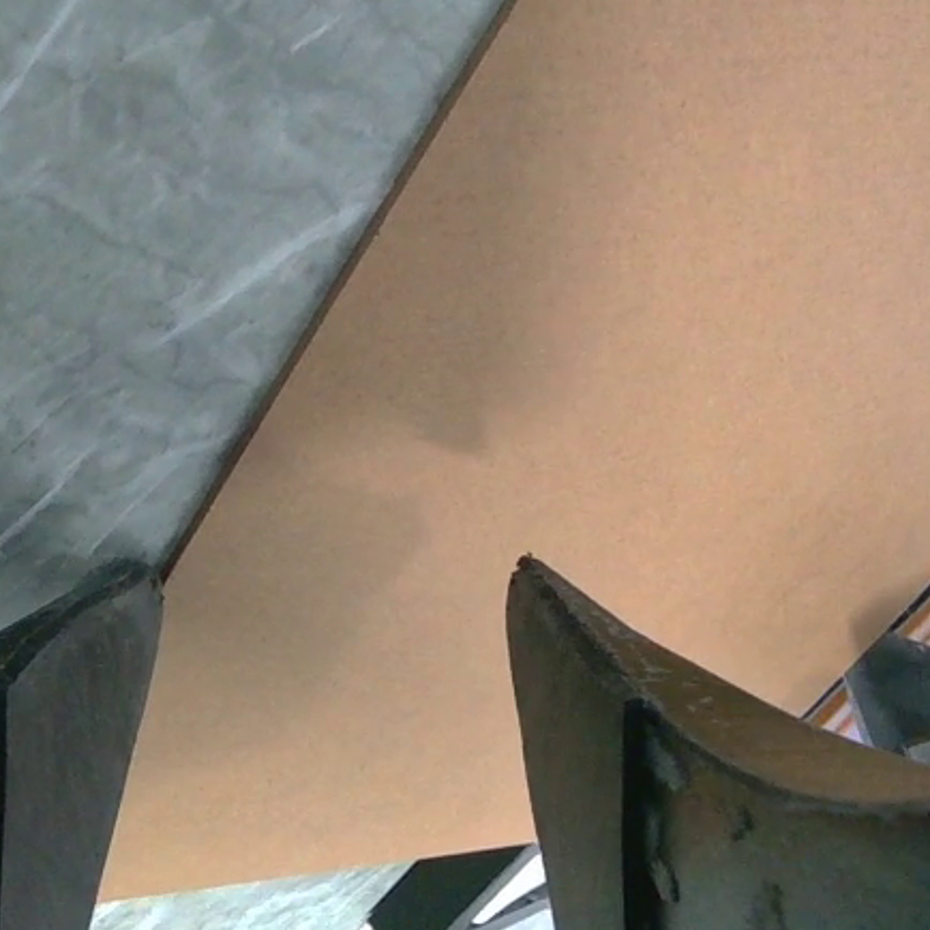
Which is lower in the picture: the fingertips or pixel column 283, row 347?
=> In the picture, the fingertips appear lower than pixel column 283, row 347.
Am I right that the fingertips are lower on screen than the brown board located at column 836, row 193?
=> Yes.
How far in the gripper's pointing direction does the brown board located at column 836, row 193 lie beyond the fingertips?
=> That'd be 72 mm.
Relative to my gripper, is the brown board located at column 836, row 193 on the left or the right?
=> Right, I think.
